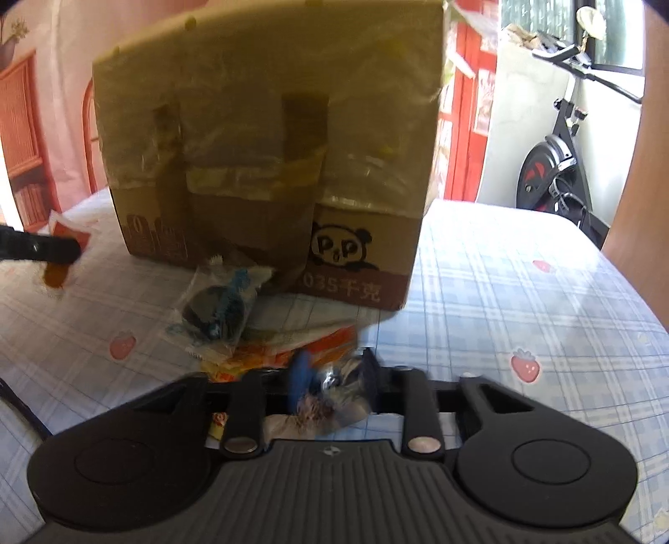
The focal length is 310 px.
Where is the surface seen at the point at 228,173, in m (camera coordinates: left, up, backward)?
(0.072, 0.074, -0.202)

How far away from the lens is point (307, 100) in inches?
6.28

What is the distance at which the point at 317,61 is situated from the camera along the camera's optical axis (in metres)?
0.143

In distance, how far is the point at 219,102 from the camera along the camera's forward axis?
172 millimetres

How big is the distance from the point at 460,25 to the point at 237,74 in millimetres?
575

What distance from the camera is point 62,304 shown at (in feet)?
0.754

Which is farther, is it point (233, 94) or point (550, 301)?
point (550, 301)

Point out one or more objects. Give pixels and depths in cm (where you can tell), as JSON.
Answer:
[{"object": "taped cardboard box", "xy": [268, 138], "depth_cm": 18.1}, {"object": "orange-and-white packet", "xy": [289, 350]}, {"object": "dark biscuit", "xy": [218, 314], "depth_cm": 20.1}, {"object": "tabletop", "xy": [523, 268], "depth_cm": 28.7}, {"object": "clear packet", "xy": [339, 398]}]

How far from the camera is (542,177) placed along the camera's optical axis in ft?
3.487

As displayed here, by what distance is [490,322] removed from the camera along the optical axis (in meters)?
0.224

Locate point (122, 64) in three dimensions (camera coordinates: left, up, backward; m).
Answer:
(0.170, 0.174, -0.165)

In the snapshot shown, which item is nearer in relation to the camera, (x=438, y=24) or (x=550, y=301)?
(x=438, y=24)

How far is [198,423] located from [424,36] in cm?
18.7

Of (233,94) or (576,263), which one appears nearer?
(233,94)

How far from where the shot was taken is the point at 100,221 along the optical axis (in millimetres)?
379

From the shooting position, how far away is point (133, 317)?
0.732 ft

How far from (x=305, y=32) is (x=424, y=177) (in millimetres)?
110

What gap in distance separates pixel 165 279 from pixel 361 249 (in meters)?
0.185
